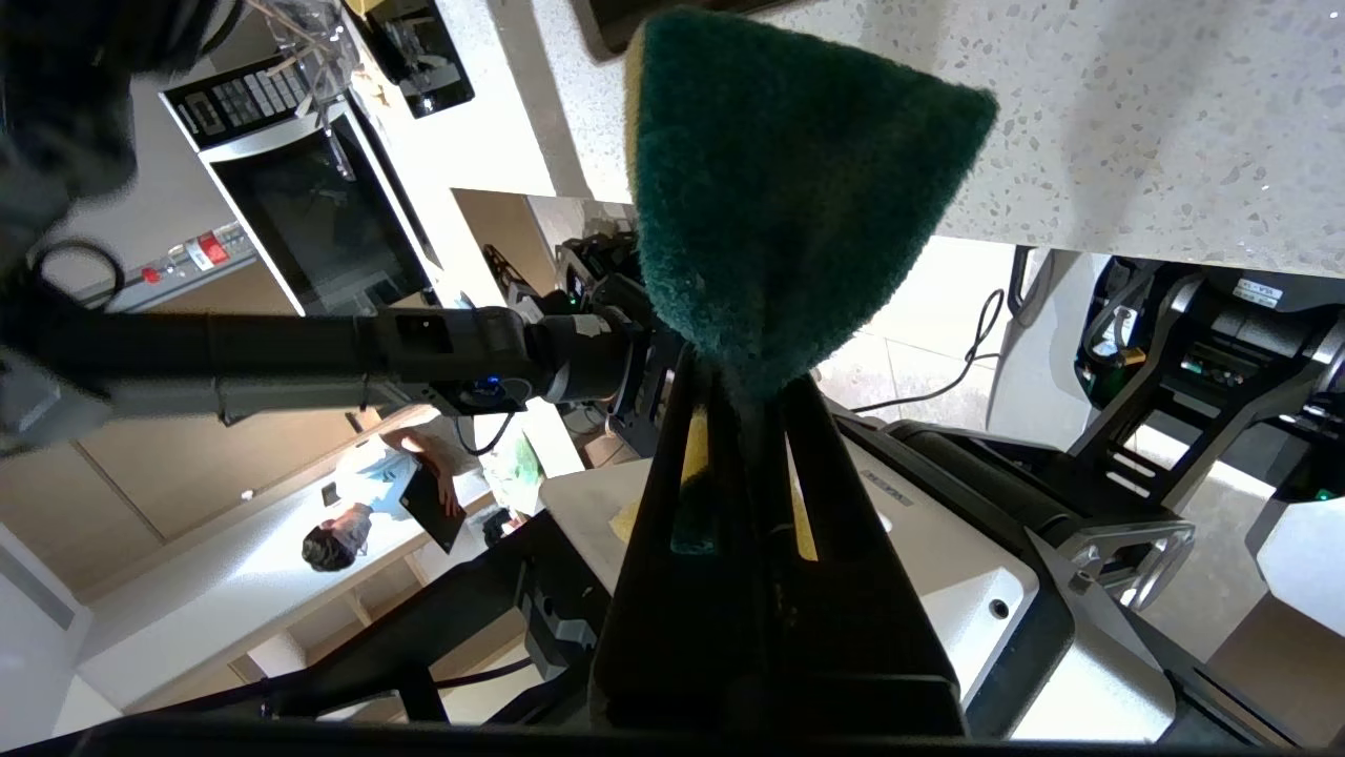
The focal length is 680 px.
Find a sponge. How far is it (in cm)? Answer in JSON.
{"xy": [801, 143], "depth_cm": 9.7}
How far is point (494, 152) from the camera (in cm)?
72.9
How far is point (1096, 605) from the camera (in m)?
0.372
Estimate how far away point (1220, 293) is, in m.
0.786
